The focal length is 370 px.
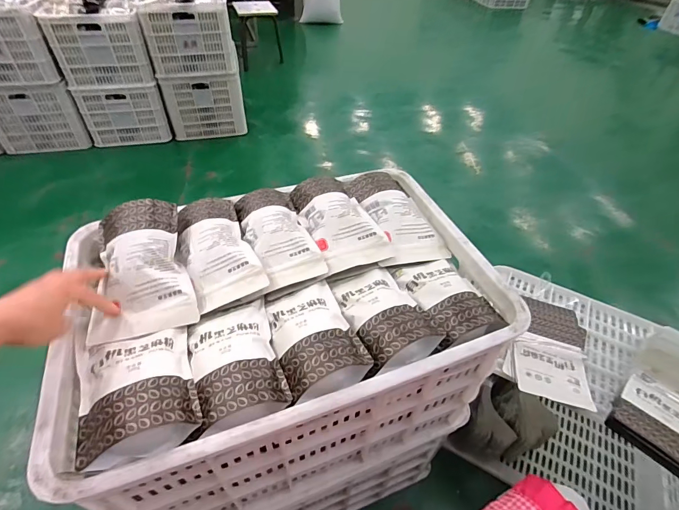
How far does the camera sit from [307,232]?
2.027 feet

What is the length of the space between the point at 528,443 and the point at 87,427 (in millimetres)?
1012

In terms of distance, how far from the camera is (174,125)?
2.247 metres

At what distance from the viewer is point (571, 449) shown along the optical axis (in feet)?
3.349

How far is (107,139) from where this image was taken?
7.153ft

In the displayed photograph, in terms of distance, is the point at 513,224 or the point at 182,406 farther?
the point at 513,224

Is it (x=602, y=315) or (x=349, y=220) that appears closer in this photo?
(x=349, y=220)

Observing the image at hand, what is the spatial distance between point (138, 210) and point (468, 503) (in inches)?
40.49

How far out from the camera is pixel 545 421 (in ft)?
3.391

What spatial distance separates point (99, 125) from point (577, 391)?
249.6cm

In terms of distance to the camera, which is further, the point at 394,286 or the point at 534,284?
the point at 534,284

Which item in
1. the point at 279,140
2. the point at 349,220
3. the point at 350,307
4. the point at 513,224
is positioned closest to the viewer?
the point at 350,307

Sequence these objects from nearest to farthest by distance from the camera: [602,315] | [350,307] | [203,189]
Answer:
[350,307], [602,315], [203,189]

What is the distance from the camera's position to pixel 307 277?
55.8 centimetres

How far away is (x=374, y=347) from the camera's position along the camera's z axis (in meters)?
0.474

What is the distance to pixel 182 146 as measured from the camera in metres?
2.293

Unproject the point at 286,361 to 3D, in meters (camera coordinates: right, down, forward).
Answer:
(-0.064, 0.131, 0.459)

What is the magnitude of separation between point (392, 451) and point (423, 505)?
1.363ft

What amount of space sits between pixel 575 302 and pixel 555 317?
10.5 cm

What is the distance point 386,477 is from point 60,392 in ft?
2.228

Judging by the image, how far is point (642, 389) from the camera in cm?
68.9

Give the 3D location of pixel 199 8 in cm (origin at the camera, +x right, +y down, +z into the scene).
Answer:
(-71.4, -125.9, 191.5)

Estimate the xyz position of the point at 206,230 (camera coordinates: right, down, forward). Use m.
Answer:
(-0.208, -0.038, 0.586)
